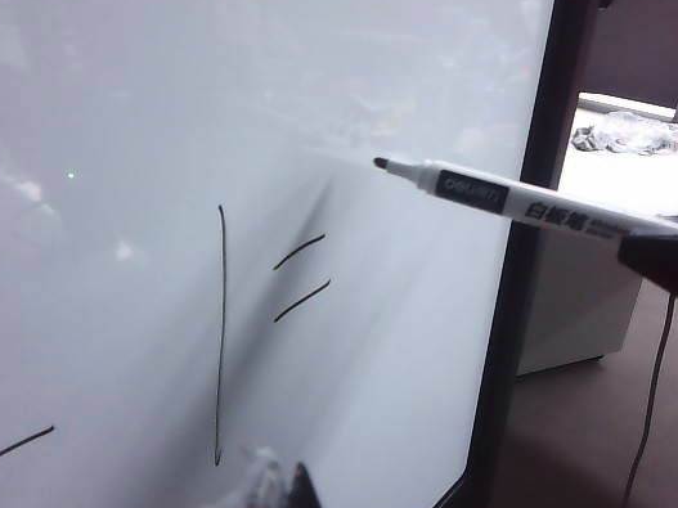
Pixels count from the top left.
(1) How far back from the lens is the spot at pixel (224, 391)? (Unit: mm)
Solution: 259 mm
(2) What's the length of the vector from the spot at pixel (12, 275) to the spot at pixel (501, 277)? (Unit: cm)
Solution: 37.3 cm
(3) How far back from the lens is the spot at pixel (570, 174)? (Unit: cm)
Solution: 104.7 cm
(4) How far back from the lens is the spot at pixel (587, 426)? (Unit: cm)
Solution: 155.0 cm
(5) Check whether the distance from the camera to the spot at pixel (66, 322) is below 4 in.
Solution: no
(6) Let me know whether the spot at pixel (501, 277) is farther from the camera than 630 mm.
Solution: no
